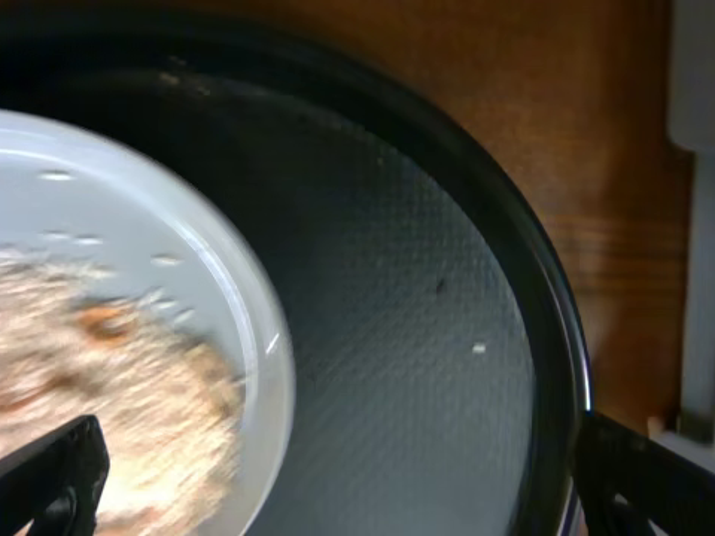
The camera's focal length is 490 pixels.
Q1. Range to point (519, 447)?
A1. roughly 251 mm

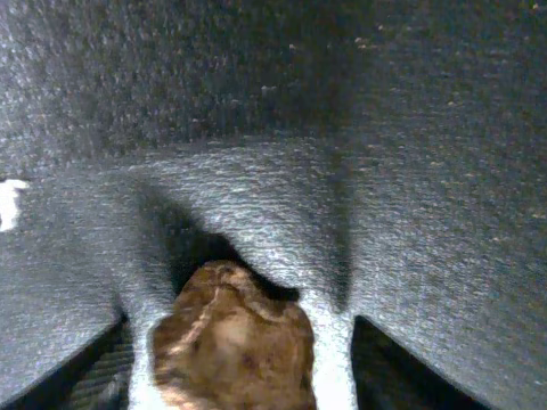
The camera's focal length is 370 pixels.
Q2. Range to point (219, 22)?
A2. roughly 68 mm

